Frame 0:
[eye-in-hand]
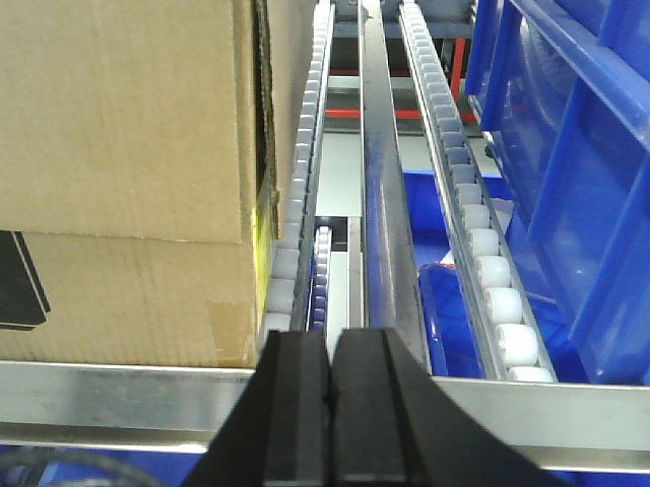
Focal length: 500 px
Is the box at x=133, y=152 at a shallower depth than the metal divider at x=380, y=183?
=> yes
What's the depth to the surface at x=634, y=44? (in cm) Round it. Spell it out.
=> twenty-eight centimetres
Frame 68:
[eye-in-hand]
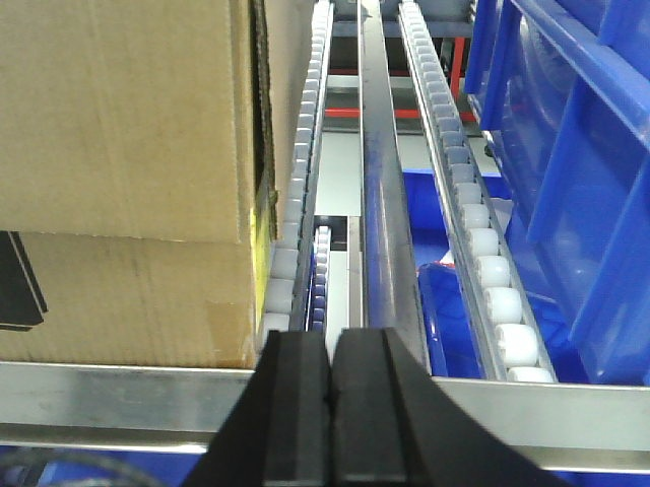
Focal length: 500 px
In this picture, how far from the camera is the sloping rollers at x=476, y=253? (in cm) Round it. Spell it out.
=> forty-three centimetres
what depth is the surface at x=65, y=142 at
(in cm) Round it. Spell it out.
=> twenty centimetres
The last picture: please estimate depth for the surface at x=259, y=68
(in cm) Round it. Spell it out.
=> twenty centimetres
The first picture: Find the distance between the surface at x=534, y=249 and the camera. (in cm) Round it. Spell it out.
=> forty-two centimetres
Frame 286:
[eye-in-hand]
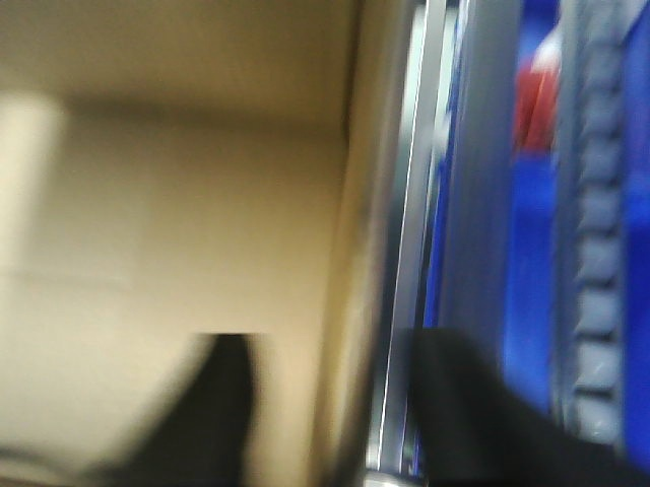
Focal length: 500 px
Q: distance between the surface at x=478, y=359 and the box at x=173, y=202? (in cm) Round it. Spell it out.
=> twenty-seven centimetres
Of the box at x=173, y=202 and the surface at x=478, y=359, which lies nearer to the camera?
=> the surface at x=478, y=359
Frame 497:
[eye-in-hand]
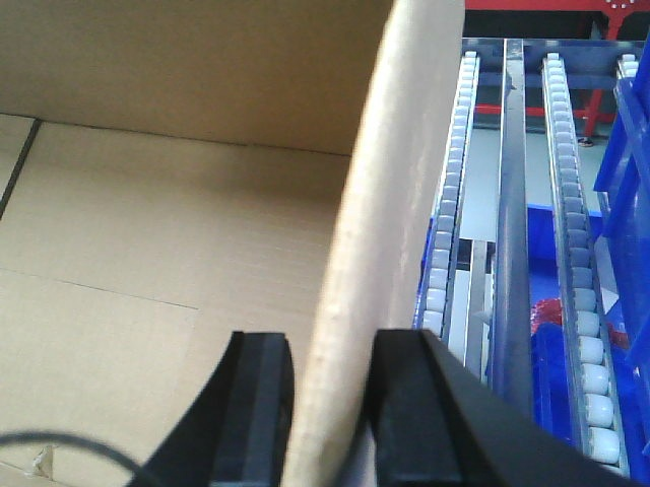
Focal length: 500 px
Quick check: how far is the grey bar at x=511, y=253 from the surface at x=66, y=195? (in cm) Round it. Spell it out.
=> forty-nine centimetres
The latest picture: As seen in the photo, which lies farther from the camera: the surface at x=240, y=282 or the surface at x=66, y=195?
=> the surface at x=66, y=195
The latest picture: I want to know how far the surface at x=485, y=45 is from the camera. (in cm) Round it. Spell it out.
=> ninety-eight centimetres
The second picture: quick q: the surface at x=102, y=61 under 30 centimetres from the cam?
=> yes
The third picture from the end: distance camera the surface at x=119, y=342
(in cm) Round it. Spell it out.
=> twenty-nine centimetres
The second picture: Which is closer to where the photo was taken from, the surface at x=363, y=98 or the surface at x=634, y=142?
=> the surface at x=634, y=142
